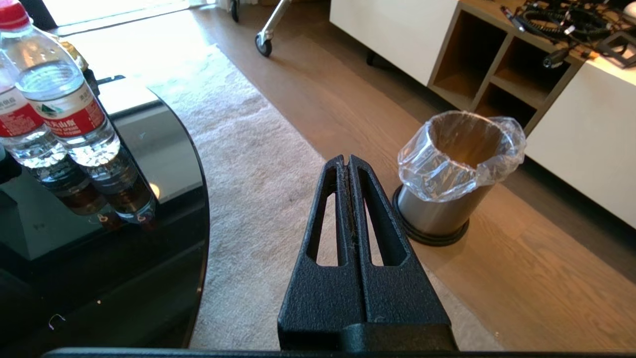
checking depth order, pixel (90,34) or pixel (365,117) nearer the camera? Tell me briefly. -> I'd say pixel (365,117).
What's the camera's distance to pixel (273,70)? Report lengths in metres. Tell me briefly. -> The depth is 1.42 m.
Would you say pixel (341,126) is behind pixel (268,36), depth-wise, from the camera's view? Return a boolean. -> False
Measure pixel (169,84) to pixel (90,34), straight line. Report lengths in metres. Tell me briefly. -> Roughly 0.61 m in a straight line.
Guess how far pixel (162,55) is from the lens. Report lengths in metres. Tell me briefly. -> It's about 1.44 m away.
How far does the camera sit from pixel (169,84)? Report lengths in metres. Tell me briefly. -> Depth: 1.31 m.
